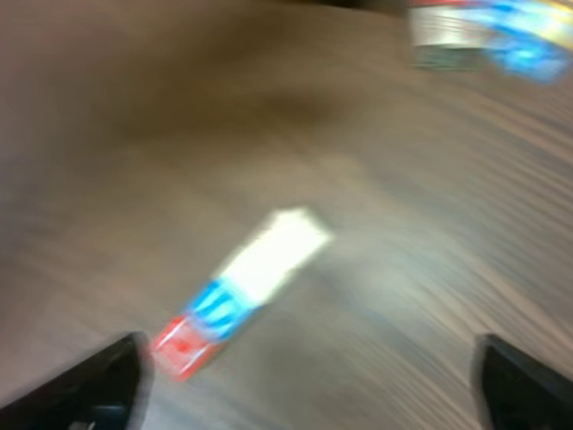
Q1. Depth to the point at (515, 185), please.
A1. The point at (515, 185) is at a depth of 0.262 m.

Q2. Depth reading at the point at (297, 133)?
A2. The point at (297, 133) sits 0.287 m from the camera.

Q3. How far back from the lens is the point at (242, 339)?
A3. The camera is separated from the point at (242, 339) by 0.262 m.

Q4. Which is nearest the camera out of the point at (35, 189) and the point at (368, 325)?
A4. Between the point at (35, 189) and the point at (368, 325), the one that comes first in depth is the point at (368, 325).

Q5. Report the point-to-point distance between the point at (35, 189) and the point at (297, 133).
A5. The segment joining the point at (35, 189) and the point at (297, 133) has a length of 0.202 m.

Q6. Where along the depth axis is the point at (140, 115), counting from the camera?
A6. The distance from the camera to the point at (140, 115) comes out to 0.303 m.

